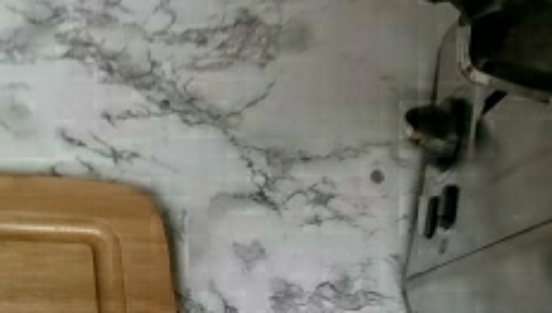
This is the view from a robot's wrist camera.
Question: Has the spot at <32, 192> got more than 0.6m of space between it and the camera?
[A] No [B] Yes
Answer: [A]

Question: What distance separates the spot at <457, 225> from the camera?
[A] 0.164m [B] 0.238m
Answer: [B]

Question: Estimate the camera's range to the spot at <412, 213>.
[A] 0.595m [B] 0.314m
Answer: [B]

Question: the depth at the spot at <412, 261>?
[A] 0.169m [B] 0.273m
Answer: [B]

